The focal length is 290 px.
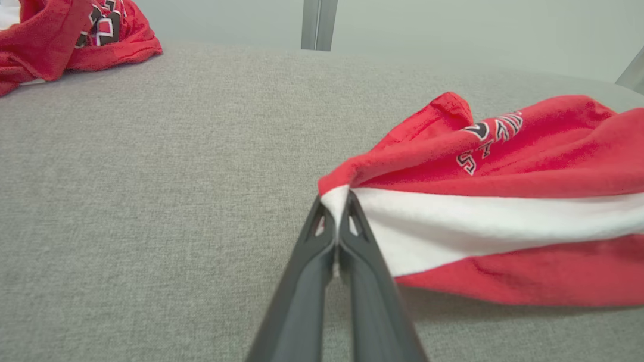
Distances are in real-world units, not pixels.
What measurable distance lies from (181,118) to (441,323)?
23.7 cm

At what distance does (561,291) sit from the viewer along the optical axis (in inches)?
6.25

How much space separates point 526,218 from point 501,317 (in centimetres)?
6.4

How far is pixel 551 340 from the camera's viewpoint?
15.7 centimetres

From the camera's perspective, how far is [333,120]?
263 millimetres

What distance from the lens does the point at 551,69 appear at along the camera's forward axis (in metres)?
0.819

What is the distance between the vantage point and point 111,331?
132 millimetres

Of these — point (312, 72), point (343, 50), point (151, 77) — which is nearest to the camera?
point (151, 77)

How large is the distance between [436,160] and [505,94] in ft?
0.957

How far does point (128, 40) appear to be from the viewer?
0.986 ft

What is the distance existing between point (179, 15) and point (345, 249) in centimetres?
71.7

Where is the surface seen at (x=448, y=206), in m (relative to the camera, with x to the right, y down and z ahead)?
(0.058, 0.012, 0.132)

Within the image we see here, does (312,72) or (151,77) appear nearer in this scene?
(151,77)

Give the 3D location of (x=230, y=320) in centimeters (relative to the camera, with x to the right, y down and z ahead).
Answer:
(-4.5, 6.9, 14.2)

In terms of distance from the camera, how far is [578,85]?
0.451 m

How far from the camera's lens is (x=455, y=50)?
0.745 meters

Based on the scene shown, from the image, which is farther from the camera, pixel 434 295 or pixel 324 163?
pixel 324 163

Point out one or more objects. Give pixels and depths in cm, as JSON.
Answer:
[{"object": "shorts", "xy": [543, 157], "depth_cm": 17.8}]
